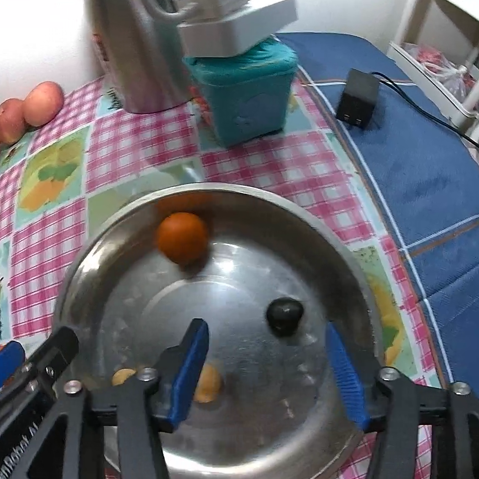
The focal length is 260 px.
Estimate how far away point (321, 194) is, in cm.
21.2
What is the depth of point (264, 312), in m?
0.18
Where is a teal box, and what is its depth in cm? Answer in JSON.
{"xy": [245, 94], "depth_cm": 16.8}
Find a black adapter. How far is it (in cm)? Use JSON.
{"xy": [357, 101], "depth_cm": 20.8}
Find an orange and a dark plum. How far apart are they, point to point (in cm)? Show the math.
Orange: at (182, 238), depth ≈ 16.1 cm
Dark plum: at (284, 315), depth ≈ 16.2 cm
Difference across the image ≈ 8.2 cm
Depth difference = 16.2 - 16.1 = 0.1 cm
Total distance = sqrt(difference across the image^2 + depth difference^2) = sqrt(8.2^2 + 0.1^2) = 8.2 cm
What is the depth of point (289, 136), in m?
0.23
